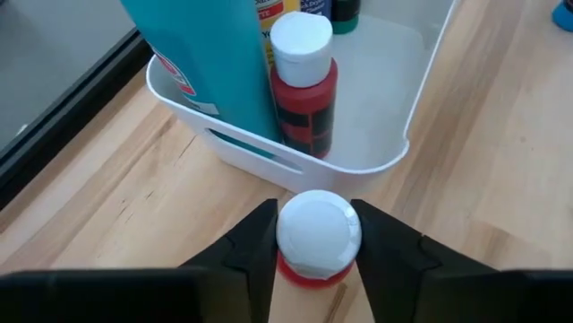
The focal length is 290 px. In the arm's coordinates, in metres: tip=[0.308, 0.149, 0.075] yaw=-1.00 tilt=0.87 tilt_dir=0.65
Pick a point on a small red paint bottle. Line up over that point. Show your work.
Small red paint bottle: at (305, 70)
Going straight down, the gripper lands at: (315, 214)
Error right in the image ≈ -0.001 m
Error up in the image ≈ 0.059 m
Image right, in the arm's axes = (cos(yaw), sin(yaw)) = (cos(-1.00), sin(-1.00)) = (0.540, -0.841)
Image up, in the arm's axes = (-sin(yaw), cos(yaw)) = (0.841, 0.540)
Move = error right * image right + error up * image up = -0.001 * (0.540, -0.841) + 0.059 * (0.841, 0.540) = (0.049, 0.033) m
Target = tip + move = (0.308, 0.149) + (0.049, 0.033) = (0.357, 0.182) m
Length of the move = sqrt(0.049^2 + 0.033^2) = 0.059 m
Already lined up (within 0.02 m)? 0.059 >= 0.02, so no
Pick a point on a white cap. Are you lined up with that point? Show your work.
White cap: at (301, 30)
Going straight down, the gripper lands at: (315, 214)
Error right in the image ≈ -0.003 m
Error up in the image ≈ 0.071 m
Image right, in the arm's axes = (cos(yaw), sin(yaw)) = (cos(-1.00), sin(-1.00)) = (0.540, -0.841)
Image up, in the arm's axes = (-sin(yaw), cos(yaw)) = (0.841, 0.540)
Move = error right * image right + error up * image up = -0.003 * (0.540, -0.841) + 0.071 * (0.841, 0.540) = (0.058, 0.041) m
Target = tip + move = (0.308, 0.149) + (0.058, 0.041) = (0.366, 0.190) m
Length of the move = sqrt(0.058^2 + 0.041^2) = 0.071 m
Lined up (within 0.02 m)? 0.071 >= 0.02, so no
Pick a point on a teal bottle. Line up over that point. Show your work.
Teal bottle: at (201, 32)
Going straight down, the gripper lands at: (315, 214)
Error right in the image ≈ -0.039 m
Error up in the image ≈ 0.057 m
Image right, in the arm's axes = (cos(yaw), sin(yaw)) = (cos(-1.00), sin(-1.00)) = (0.540, -0.841)
Image up, in the arm's axes = (-sin(yaw), cos(yaw)) = (0.841, 0.540)
Move = error right * image right + error up * image up = -0.039 * (0.540, -0.841) + 0.057 * (0.841, 0.540) = (0.027, 0.064) m
Target = tip + move = (0.308, 0.149) + (0.027, 0.064) = (0.335, 0.213) m
Length of the move = sqrt(0.027^2 + 0.064^2) = 0.069 m
Already lined up (within 0.02 m)? 0.069 >= 0.02, so no
